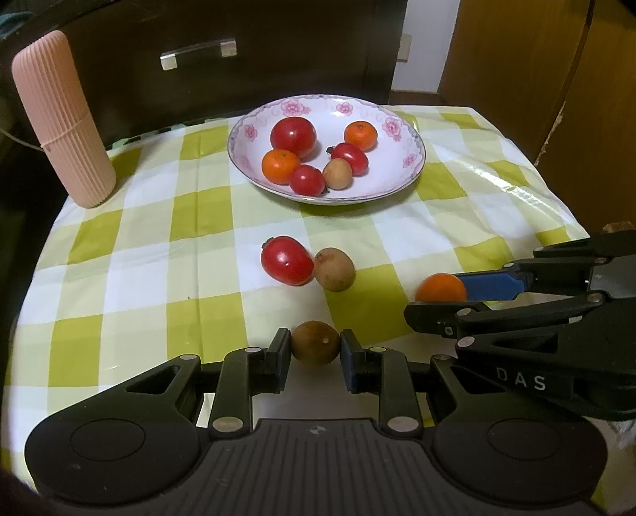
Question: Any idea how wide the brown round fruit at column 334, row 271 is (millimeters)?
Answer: 27 millimeters

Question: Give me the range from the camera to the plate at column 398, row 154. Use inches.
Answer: I'd say 10.8 inches.

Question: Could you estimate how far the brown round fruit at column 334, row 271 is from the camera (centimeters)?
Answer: The brown round fruit at column 334, row 271 sits about 19.2 centimeters away.

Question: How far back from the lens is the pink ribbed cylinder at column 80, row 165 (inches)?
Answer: About 8.0 inches from the camera.

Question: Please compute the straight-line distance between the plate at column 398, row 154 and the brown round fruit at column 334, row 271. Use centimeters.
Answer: About 15.7 centimeters.

